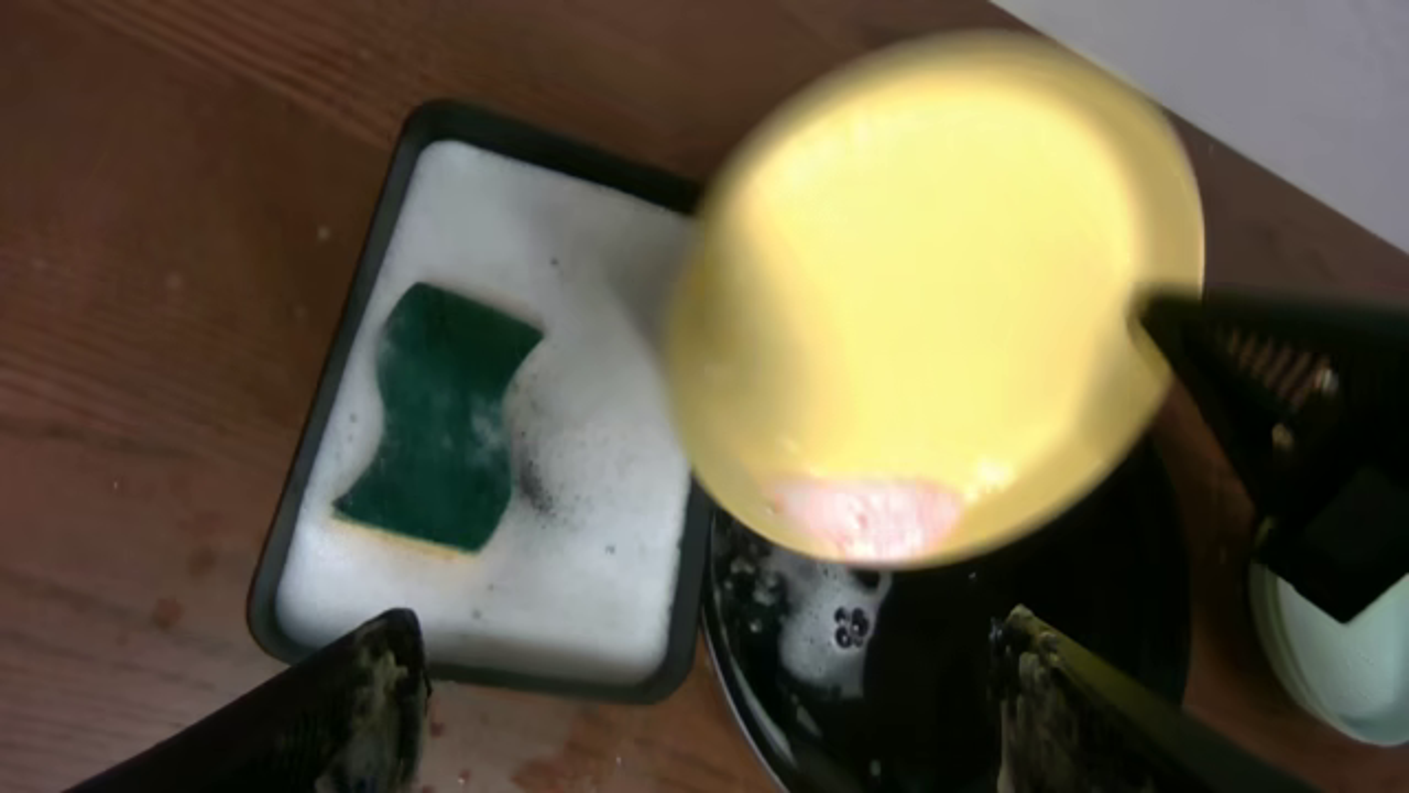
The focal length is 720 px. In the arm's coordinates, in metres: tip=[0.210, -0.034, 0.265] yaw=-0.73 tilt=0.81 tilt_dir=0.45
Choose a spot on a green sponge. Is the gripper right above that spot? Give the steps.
Green sponge: pixel (450, 419)
Spot straight below the gripper: (494, 614)
Error right in the picture ≈ -0.029 m
Error up in the picture ≈ 0.085 m
Picture right, in the arm's axes = (cos(yaw), sin(yaw)) = (cos(-0.73), sin(-0.73)) = (0.745, -0.667)
Picture up, in the arm's axes = (-sin(yaw), cos(yaw)) = (0.667, 0.745)
Move = error right × picture right + error up × picture up = -0.029 × (0.745, -0.667) + 0.085 × (0.667, 0.745) = (0.035, 0.083) m
Goal = tip + move = (0.210, -0.034) + (0.035, 0.083) = (0.245, 0.049) m
Length of the move = √(0.035² + 0.083²) = 0.090 m
Lined up (within 0.02 m)? 0.090 ≥ 0.02, so no
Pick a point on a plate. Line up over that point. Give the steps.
Plate: pixel (936, 287)
Spot straight below the gripper: (494, 614)
Error right in the picture ≈ 0.114 m
Error up in the picture ≈ 0.106 m
Picture right, in the arm's axes = (cos(yaw), sin(yaw)) = (cos(-0.73), sin(-0.73)) = (0.745, -0.667)
Picture up, in the arm's axes = (-sin(yaw), cos(yaw)) = (0.667, 0.745)
Move = error right × picture right + error up × picture up = 0.114 × (0.745, -0.667) + 0.106 × (0.667, 0.745) = (0.156, 0.003) m
Goal = tip + move = (0.210, -0.034) + (0.156, 0.003) = (0.366, -0.031) m
Length of the move = √(0.156² + 0.003²) = 0.156 m
Already lined up (within 0.02 m)? 0.156 ≥ 0.02, so no
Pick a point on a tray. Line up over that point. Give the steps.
Tray: pixel (617, 507)
Spot straight below the gripper: (494, 614)
Error right in the picture ≈ 0.056 m
Error up in the picture ≈ 0.051 m
Picture right, in the arm's axes = (cos(yaw), sin(yaw)) = (cos(-0.73), sin(-0.73)) = (0.745, -0.667)
Picture up, in the arm's axes = (-sin(yaw), cos(yaw)) = (0.667, 0.745)
Move = error right × picture right + error up × picture up = 0.056 × (0.745, -0.667) + 0.051 × (0.667, 0.745) = (0.076, 0.001) m
Goal = tip + move = (0.210, -0.034) + (0.076, 0.001) = (0.286, -0.033) m
Length of the move = √(0.076² + 0.001²) = 0.076 m
Already lined up (within 0.02 m)? 0.076 ≥ 0.02, so no
